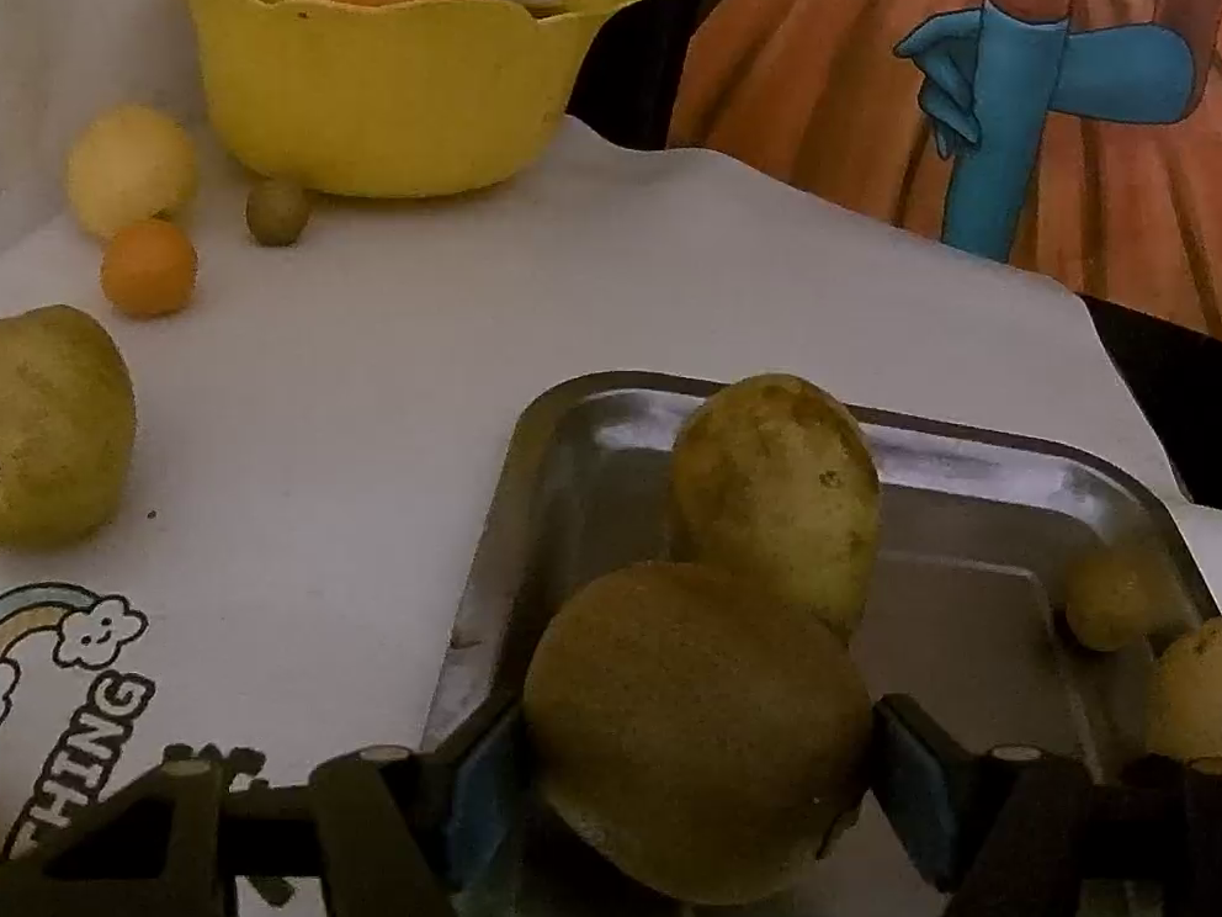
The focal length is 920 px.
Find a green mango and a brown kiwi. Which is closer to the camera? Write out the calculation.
Green mango: pixel (777, 502), depth ≈ 19.5 cm
Brown kiwi: pixel (699, 731), depth ≈ 13.3 cm
Comparison: 13.3 < 19.5
Closer to the camera: brown kiwi
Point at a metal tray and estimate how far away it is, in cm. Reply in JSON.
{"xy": [1002, 484], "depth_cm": 28.1}
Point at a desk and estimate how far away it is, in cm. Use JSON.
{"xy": [397, 350], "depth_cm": 28.4}
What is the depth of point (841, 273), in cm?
41.5
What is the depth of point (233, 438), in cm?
23.2
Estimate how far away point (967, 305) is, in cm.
42.3
